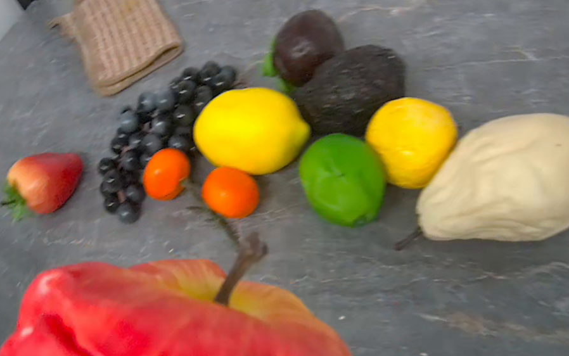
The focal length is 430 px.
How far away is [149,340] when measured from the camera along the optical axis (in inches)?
2.23

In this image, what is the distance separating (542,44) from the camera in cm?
39.4

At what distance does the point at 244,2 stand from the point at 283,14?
60mm

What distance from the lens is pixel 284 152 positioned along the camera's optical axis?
1.107 ft

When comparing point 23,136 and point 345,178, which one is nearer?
point 345,178

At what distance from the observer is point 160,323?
0.195 ft

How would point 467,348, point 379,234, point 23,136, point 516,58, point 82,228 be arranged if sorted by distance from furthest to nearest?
1. point 23,136
2. point 516,58
3. point 82,228
4. point 379,234
5. point 467,348

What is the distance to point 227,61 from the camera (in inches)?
18.24

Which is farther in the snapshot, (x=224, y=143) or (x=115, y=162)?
(x=115, y=162)

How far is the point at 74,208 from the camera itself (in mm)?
382

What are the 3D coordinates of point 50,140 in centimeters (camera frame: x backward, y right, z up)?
(-45.0, -27.3, 4.3)

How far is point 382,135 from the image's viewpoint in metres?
0.32

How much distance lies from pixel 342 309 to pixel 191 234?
12.9 centimetres

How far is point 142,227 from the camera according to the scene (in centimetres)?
35.7

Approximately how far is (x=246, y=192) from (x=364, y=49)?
5.16 inches

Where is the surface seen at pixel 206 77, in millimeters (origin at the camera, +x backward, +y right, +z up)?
(-394, -74, 87)

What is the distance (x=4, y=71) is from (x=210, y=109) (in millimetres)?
434

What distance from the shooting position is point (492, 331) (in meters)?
0.28

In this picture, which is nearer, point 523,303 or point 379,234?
point 523,303

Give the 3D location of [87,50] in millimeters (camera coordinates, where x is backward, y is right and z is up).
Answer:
(-529, -263, 162)

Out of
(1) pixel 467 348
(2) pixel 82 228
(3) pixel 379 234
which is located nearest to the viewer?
(1) pixel 467 348

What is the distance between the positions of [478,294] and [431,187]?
0.06 m

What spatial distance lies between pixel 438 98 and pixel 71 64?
0.43 meters
